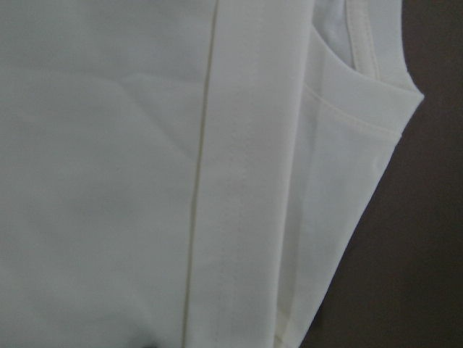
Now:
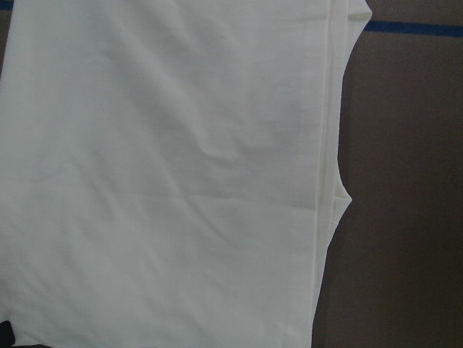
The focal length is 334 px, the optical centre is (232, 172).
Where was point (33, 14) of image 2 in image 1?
out of view
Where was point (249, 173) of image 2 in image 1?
[254, 36]
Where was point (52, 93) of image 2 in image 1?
out of view
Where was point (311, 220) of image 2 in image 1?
[359, 130]
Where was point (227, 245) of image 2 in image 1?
[210, 177]
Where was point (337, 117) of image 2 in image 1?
out of view
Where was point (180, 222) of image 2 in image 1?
[110, 130]
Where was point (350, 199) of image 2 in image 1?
[421, 95]
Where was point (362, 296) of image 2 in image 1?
[424, 253]
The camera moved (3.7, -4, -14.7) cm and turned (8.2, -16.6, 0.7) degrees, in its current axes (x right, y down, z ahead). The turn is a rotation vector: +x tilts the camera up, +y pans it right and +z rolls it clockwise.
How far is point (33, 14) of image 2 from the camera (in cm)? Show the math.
In image 1: out of view, so can't triangulate
Depth ≈ 32.0 cm
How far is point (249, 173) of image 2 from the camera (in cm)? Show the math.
In image 1: (254, 36)
Lens distortion: small
Corrected for the turn = (254, 36) rotated by (-8.2, 16.6, -0.7) degrees = (351, 82)
Parallax in x = 351 - 249 = 102 px
Pixels from centre = 351 - 232 = 119 px
Depth = (focal length × move right - pixels from centre × move ahead) / parallax = (334 × 3.7 - 119 × (-14.7)) / 102 = (1235.8 - (-1749.3)) / 102 = 2985.1 / 102 = 29.3 cm
